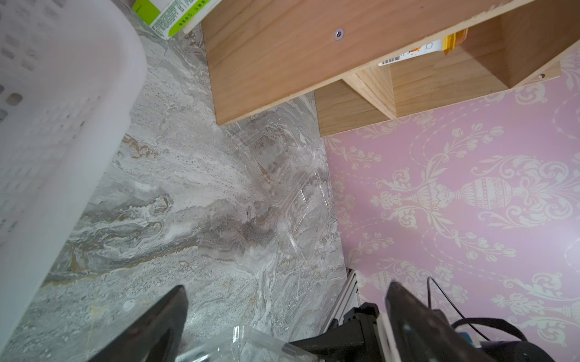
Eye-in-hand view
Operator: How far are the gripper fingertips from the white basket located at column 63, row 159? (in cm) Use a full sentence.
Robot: From the end effector fingertips to the white basket located at column 63, row 159 it is 14.2 centimetres.
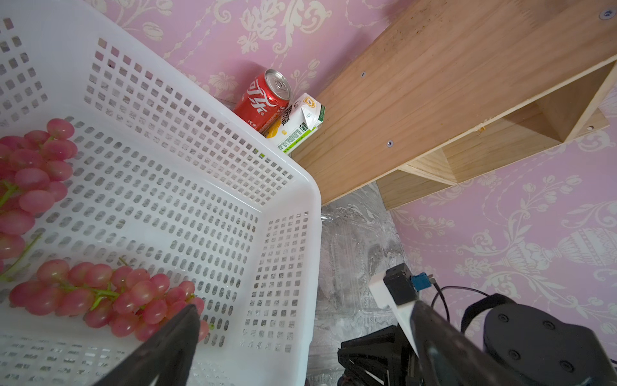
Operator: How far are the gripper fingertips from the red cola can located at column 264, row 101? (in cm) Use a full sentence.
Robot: From the end effector fingertips to the red cola can located at column 264, row 101 it is 31.3 centimetres.
